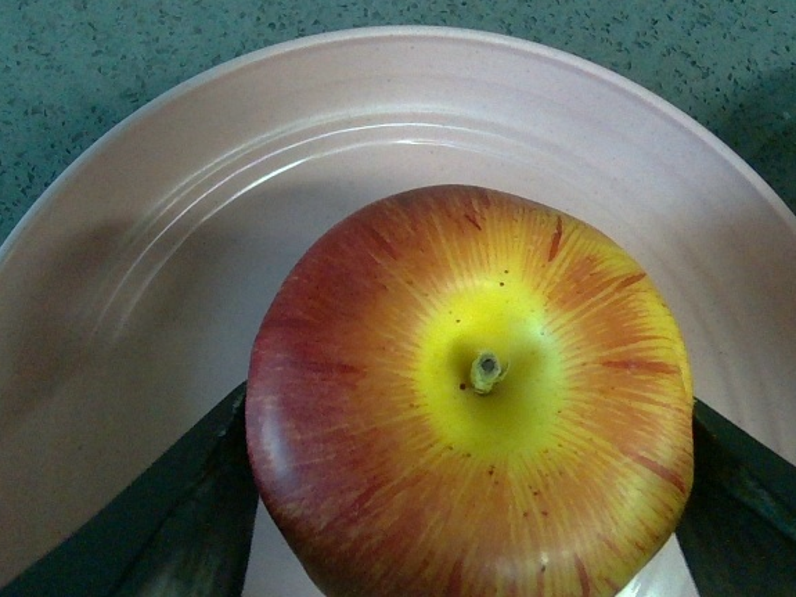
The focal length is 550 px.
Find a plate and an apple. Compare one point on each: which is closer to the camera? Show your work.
Plate: pixel (107, 327), depth ≈ 13.0 cm
Apple: pixel (469, 389), depth ≈ 7.4 cm
Depths: 7.4 < 13.0
Closer to the camera: apple
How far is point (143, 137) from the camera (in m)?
0.13
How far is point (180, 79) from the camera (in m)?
0.17
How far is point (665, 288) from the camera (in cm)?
14.2
